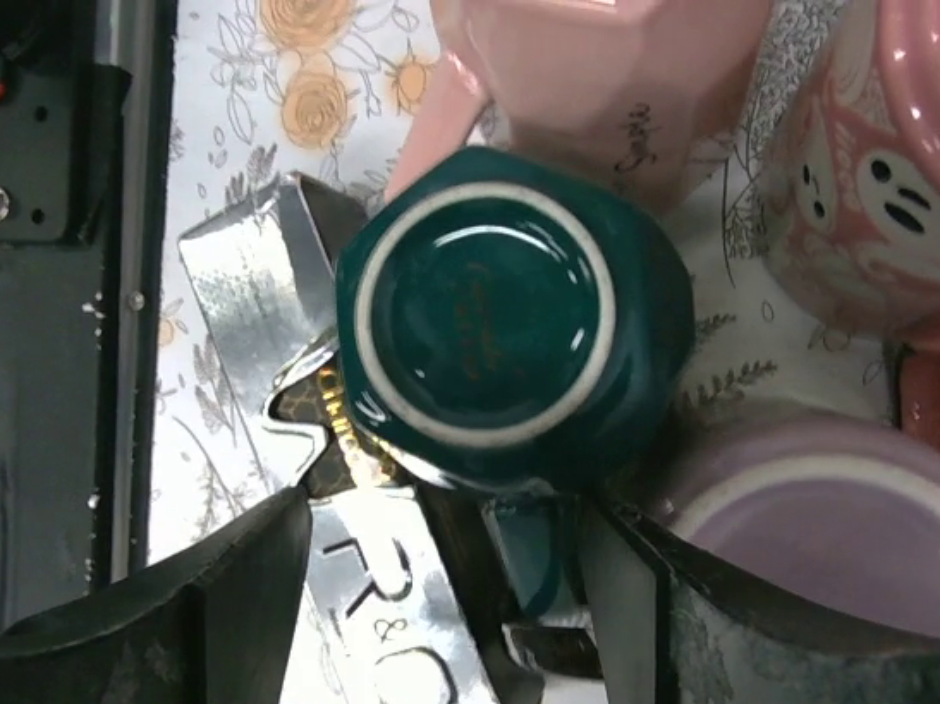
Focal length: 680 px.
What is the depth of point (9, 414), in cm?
28.5
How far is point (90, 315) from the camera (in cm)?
27.3
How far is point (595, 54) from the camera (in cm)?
12.3
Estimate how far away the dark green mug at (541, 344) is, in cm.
12.7
